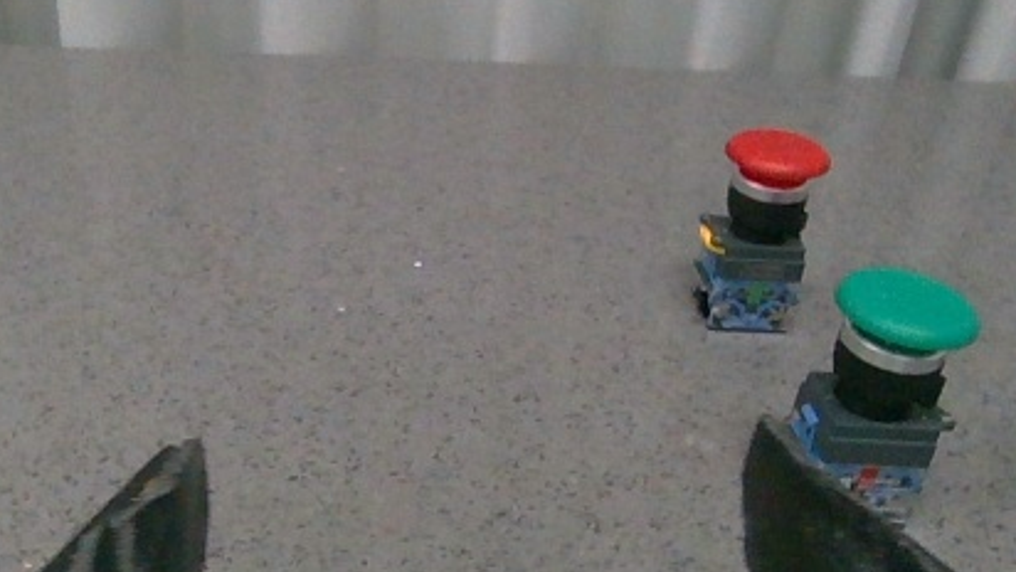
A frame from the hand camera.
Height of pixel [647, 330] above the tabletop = 0.0 cm
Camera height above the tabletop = 21.7 cm
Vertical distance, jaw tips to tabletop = 14.9 cm
